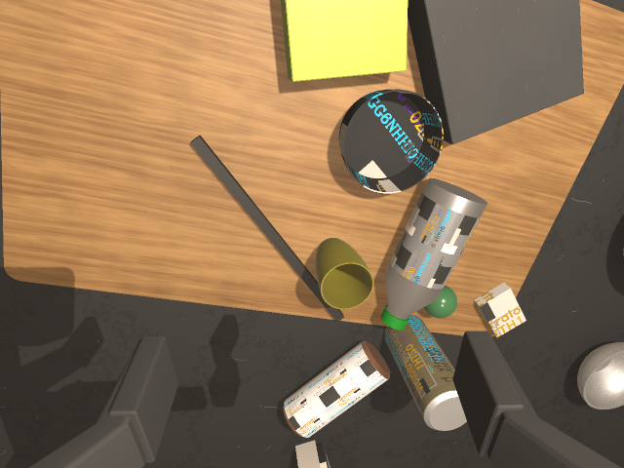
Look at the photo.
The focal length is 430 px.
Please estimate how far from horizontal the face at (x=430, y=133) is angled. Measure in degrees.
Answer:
83
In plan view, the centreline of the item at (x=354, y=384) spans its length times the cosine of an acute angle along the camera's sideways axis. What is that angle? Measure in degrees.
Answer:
40
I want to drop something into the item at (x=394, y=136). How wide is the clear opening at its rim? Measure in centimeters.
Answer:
9
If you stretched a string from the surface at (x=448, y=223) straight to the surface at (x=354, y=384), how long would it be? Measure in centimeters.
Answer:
22
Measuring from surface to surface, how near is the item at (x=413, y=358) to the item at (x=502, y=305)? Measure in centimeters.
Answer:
7
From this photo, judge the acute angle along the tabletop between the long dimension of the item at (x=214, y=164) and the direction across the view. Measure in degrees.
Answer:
57
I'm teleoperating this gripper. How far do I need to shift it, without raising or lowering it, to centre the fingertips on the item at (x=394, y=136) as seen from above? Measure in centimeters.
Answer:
12
